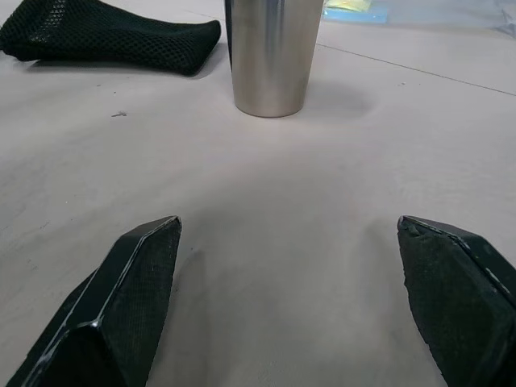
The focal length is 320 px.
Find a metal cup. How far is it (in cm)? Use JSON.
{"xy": [271, 32], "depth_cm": 16.0}
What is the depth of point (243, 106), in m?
0.190
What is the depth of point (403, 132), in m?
0.183
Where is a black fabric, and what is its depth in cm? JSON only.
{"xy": [63, 30], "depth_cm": 22.5}
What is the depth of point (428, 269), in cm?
8.1
